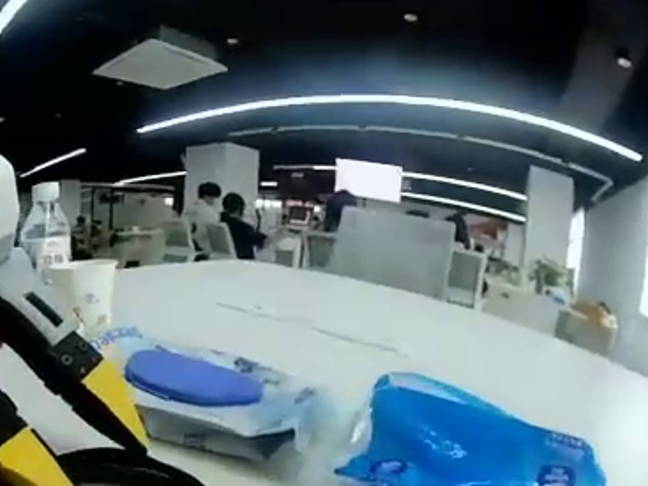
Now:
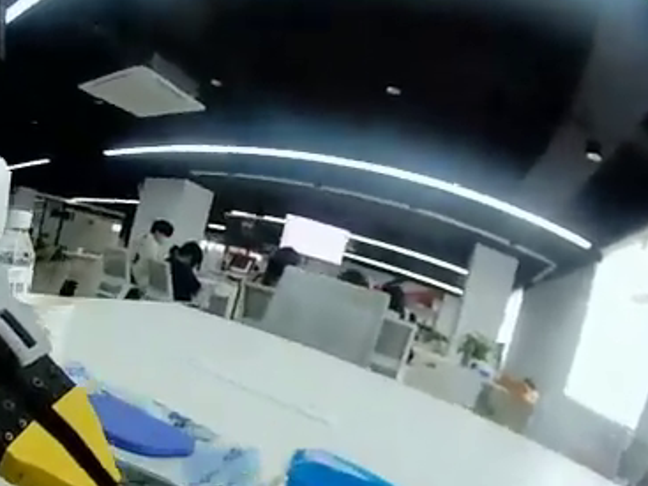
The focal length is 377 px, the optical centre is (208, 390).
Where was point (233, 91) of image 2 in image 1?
[251, 46]
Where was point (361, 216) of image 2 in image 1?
[410, 152]
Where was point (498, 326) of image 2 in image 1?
[566, 250]
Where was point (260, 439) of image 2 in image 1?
[334, 376]
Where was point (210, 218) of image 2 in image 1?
[261, 176]
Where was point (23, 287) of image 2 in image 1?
[63, 257]
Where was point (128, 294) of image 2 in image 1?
[193, 261]
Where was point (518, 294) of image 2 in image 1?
[580, 215]
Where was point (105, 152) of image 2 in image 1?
[138, 131]
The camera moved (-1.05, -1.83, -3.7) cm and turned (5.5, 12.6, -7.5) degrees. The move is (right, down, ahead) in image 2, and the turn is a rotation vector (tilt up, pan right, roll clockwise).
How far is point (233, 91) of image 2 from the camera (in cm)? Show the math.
Same point in image 1: (251, 46)
Lens distortion: too large to triangulate
Estimated depth ≈ 275.8 cm
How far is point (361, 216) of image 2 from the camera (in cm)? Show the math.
Same point in image 1: (410, 152)
Lens distortion: too large to triangulate
Estimated depth ≈ 457.1 cm
